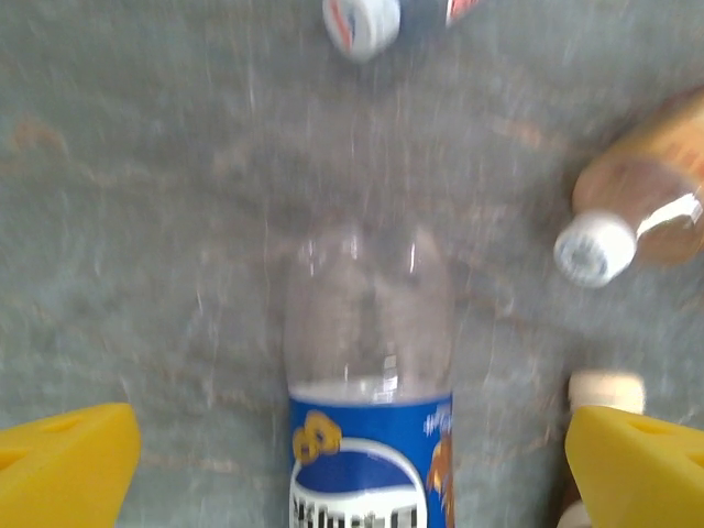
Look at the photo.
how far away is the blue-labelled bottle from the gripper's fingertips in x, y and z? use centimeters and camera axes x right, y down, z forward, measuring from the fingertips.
(0.9, -0.5, 10.5)
